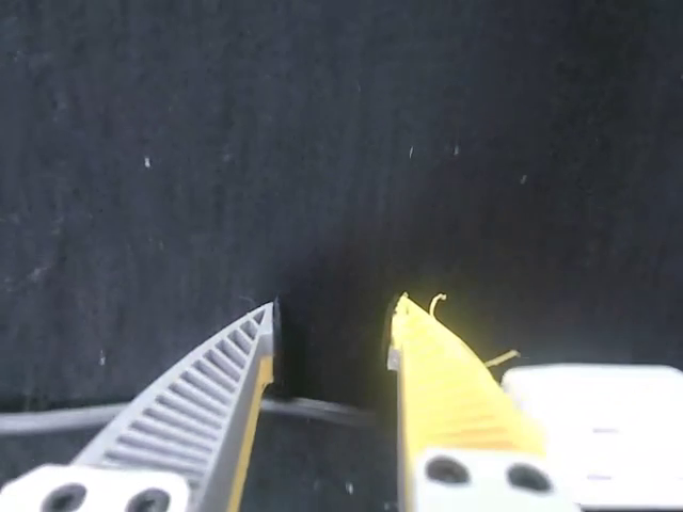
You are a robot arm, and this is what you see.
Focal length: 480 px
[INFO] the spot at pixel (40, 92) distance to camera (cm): 12
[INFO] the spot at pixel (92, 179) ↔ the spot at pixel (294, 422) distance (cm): 9
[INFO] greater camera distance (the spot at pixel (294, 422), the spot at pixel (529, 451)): spot at pixel (294, 422)
